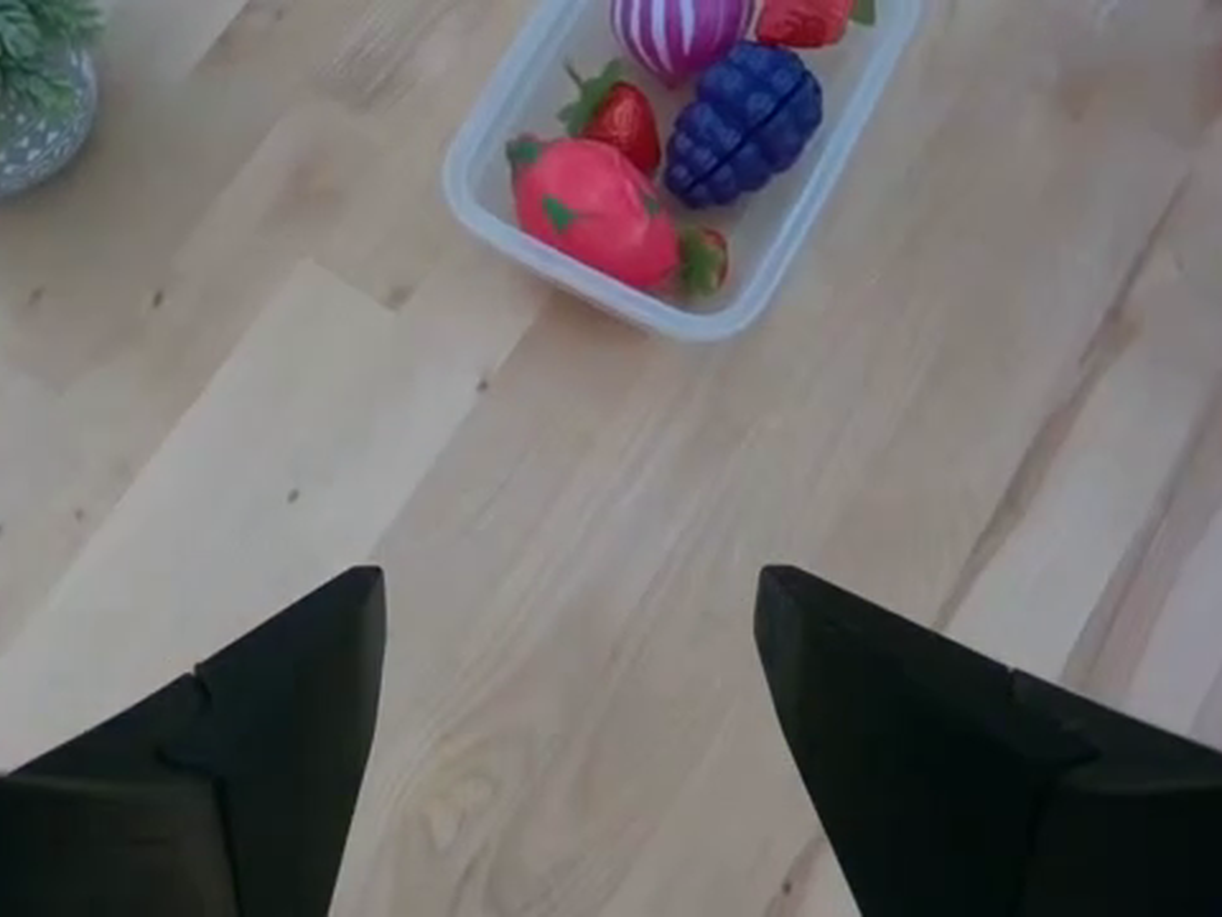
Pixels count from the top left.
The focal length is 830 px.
[request] Estimate depth: the red strawberry at (607, 115). [centimetres] Leave out the unit.
[reply] 31.2
[request] Is the produce at (747, 123)'s width under 3 cm? Reply YES or NO.
[reply] NO
[request] Q: distance between the red strawberry at (607, 115) and the produce at (747, 123)? [centimetres] Leave out the unit.
[reply] 5.2
